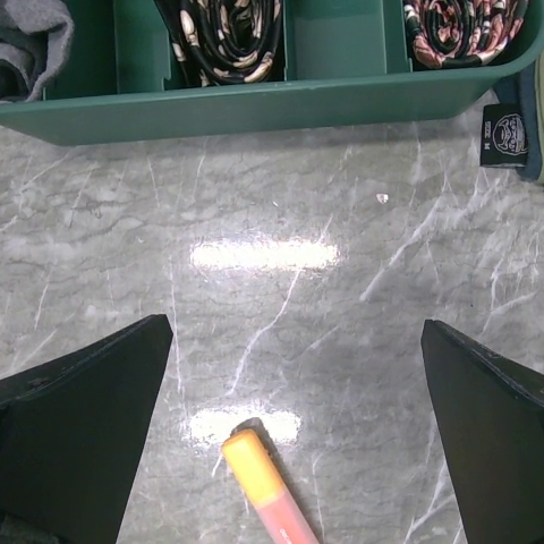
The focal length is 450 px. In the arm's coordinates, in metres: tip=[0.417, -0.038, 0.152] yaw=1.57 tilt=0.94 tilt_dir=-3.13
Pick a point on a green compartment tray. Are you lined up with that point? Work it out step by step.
Green compartment tray: pixel (350, 95)
Spot straight below the gripper: (310, 314)
Offset right in the picture ~ 0.022 m
Offset up in the picture ~ 0.111 m
Picture right, in the arm's axes = (cos(yaw), sin(yaw)) = (cos(1.57), sin(1.57)) = (0.001, 1.000)
Picture up, in the arm's axes = (-sin(yaw), cos(yaw)) = (-1.000, 0.001)
Move = offset right * picture right + offset up * picture up = 0.022 * (0.001, 1.000) + 0.111 * (-1.000, 0.001) = (-0.111, 0.022) m
Goal = tip + move = (0.417, -0.038) + (-0.111, 0.022) = (0.306, -0.016) m
Distance to move = sqrt((-0.111)**2 + 0.022**2) = 0.113 m
Lined up (within 0.02 m)? 0.113 >= 0.02, so no
